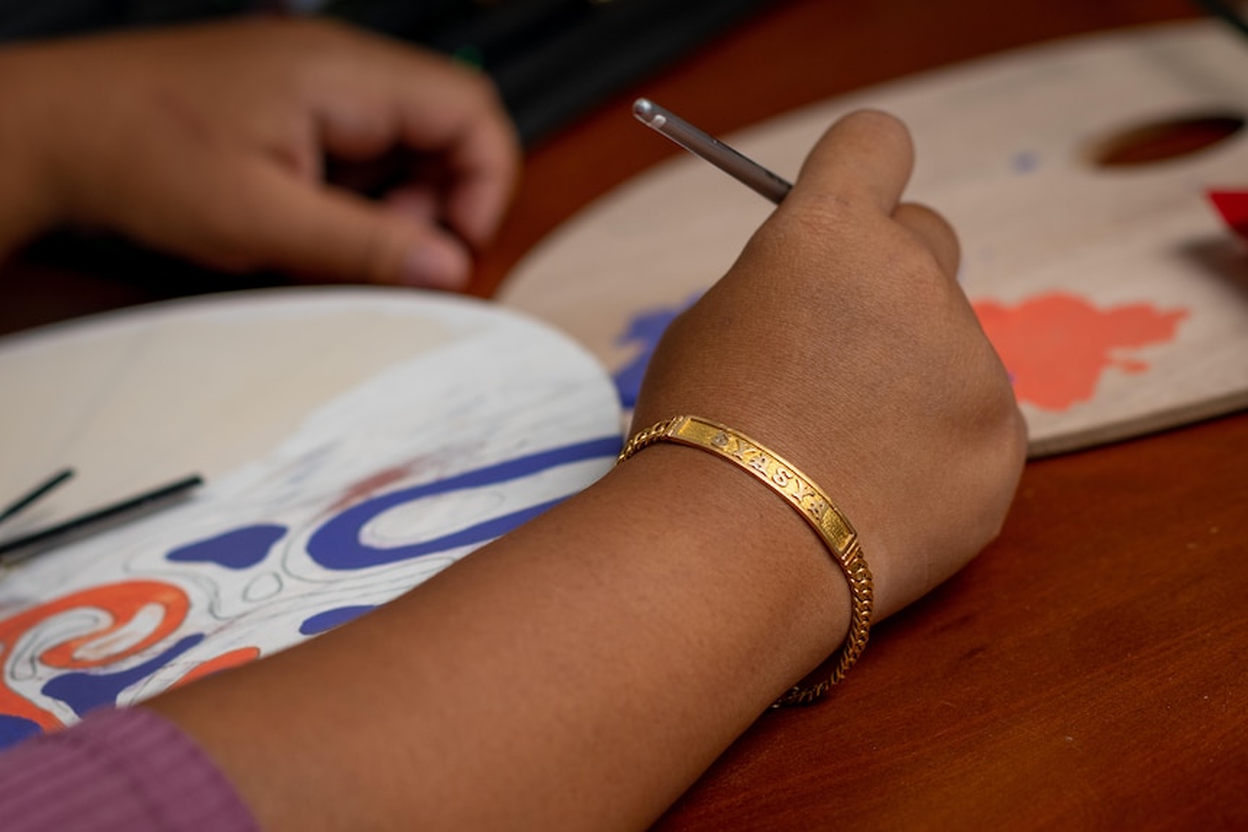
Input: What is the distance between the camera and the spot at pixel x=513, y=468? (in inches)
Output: 18.2
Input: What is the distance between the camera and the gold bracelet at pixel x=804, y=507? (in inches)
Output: 15.3
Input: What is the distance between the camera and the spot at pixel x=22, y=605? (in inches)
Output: 17.9
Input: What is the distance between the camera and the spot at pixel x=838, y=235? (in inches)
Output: 16.3
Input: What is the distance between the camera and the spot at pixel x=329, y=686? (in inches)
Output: 13.9
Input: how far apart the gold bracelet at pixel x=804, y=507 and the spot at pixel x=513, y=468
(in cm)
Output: 9.8
